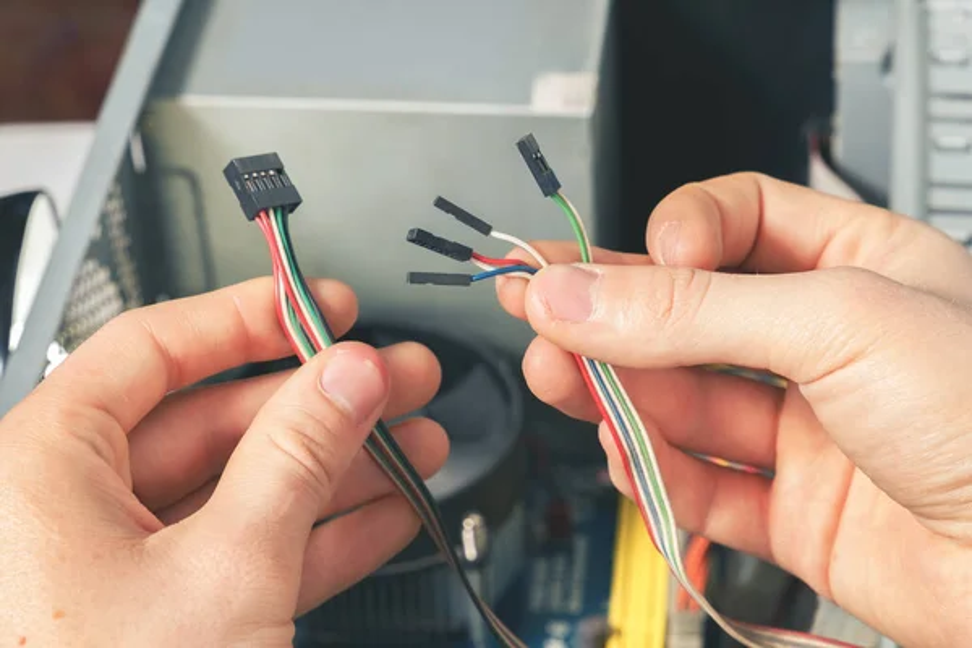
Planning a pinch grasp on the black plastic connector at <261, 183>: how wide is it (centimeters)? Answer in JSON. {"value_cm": 1.4}
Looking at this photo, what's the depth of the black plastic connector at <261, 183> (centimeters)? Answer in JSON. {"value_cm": 27.2}
